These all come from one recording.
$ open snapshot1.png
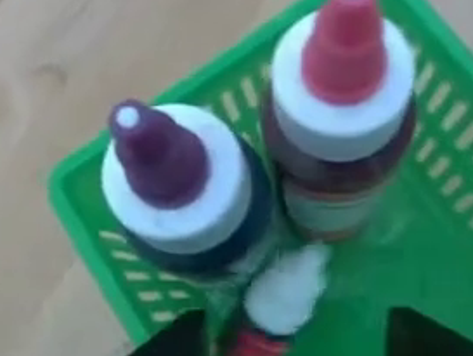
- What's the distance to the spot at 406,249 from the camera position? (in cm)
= 18.8
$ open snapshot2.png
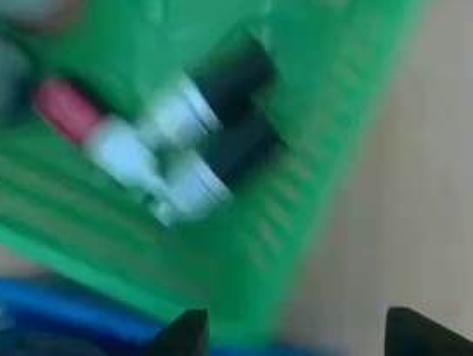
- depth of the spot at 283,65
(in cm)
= 19.4
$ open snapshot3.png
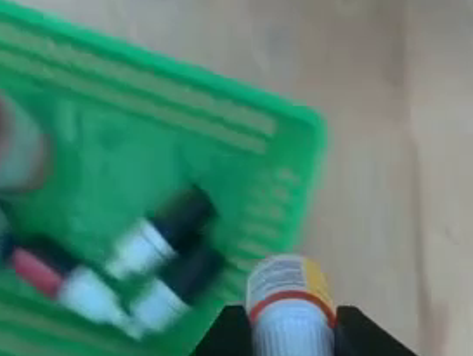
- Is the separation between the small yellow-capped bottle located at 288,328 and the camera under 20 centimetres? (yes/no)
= yes
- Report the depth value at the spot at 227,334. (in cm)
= 8.8
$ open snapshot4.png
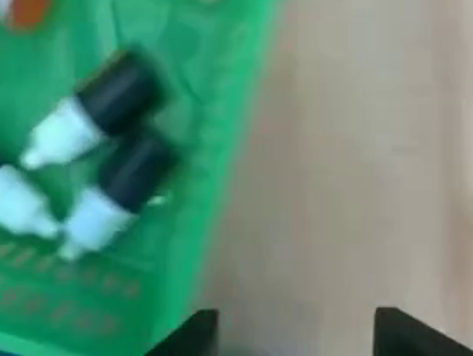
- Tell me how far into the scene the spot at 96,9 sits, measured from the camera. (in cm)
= 18.0
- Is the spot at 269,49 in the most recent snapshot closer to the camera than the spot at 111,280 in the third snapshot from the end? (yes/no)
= no
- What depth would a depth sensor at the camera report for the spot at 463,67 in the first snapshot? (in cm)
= 14.3
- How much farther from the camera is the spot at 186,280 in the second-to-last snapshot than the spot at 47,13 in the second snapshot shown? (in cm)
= 4.4
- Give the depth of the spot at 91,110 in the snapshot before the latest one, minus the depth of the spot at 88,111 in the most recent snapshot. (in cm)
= 7.0
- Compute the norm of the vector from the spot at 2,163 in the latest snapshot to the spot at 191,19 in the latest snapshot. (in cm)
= 7.4
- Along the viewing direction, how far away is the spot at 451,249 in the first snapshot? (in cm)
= 18.6
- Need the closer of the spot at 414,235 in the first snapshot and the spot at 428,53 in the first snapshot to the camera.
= spot at 428,53 in the first snapshot
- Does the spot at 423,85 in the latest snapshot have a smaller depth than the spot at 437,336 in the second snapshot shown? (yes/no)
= no
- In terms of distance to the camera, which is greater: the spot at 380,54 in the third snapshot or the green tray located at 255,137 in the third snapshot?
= spot at 380,54 in the third snapshot
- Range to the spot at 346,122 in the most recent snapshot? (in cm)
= 18.2
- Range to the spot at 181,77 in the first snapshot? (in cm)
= 21.8
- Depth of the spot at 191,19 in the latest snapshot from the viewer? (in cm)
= 17.9
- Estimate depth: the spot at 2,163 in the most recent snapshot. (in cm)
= 17.6
